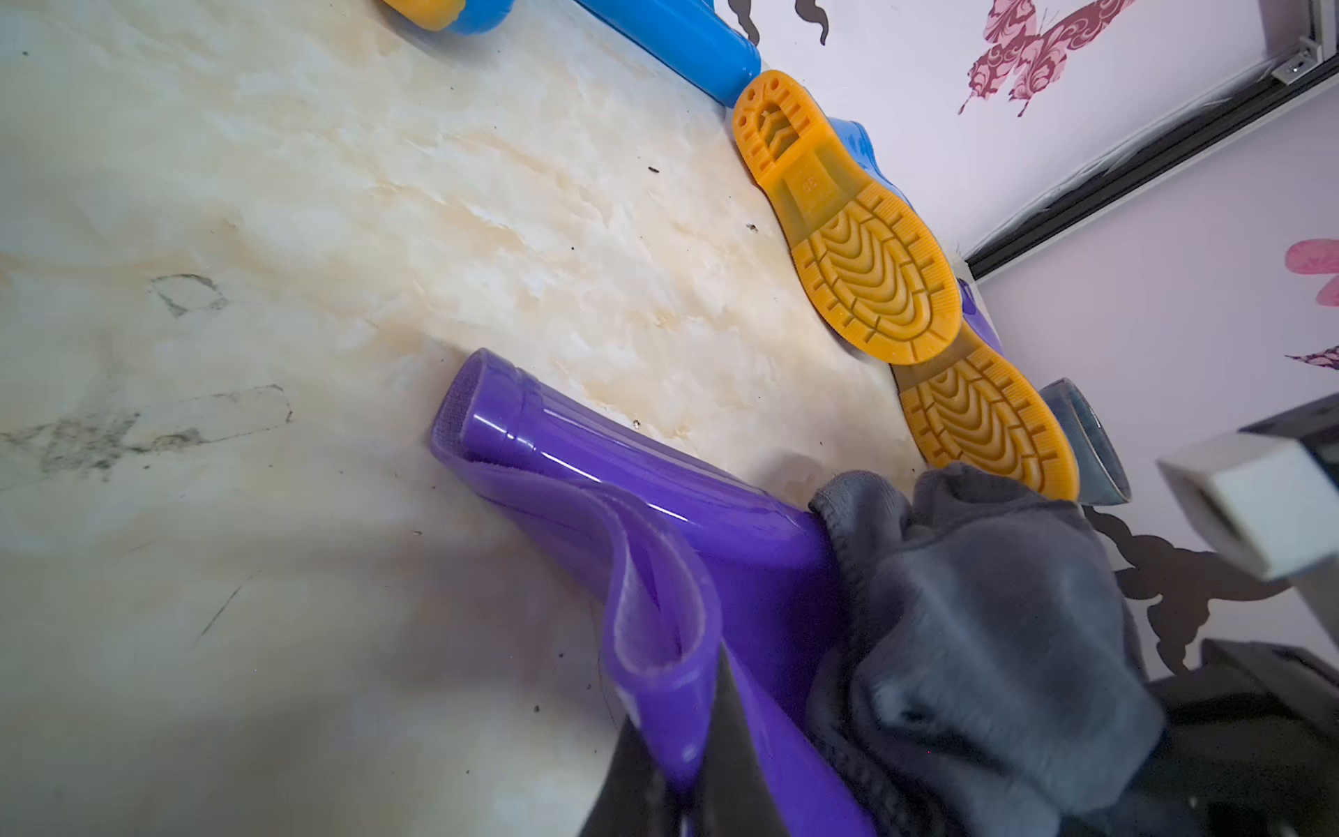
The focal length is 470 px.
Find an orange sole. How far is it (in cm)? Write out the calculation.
Pixel: (876, 274)
Endpoints: (733, 110), (943, 350)
Span in pixels = √((943 − 733)² + (350 − 110)²) = 319 px
True span ≈ 23.6 cm
Distance from the camera = focal length × true span / span in pixels = 470 × 23.6 / 319 = 34.8 cm
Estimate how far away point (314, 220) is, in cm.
15.4
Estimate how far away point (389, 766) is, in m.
0.114
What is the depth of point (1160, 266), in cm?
65.2
